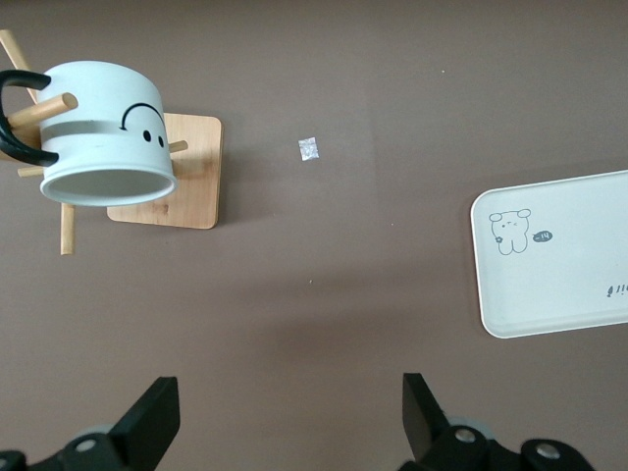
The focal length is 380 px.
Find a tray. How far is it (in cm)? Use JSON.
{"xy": [559, 257], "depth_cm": 54.6}
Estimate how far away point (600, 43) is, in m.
0.52
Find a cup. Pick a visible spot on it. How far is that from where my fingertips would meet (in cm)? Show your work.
Where the fingertips would meet: pixel (293, 383), depth ≈ 16.4 cm
Cup: pixel (103, 131), depth ≈ 26.5 cm
Ahead = object depth - fingertip depth = 26.5 - 16.4 = 10.1 cm
Right of the fingertips ≈ -14.0 cm
Down from the fingertips ≈ -13.8 cm
Distance = √(ahead² + right² + down²) = √(10.1² + (-14.0)² + (-13.8)²) = 22.1 cm
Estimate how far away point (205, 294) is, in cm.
57.0
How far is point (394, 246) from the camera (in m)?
0.55
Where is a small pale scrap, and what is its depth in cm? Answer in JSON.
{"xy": [309, 150], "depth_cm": 54.5}
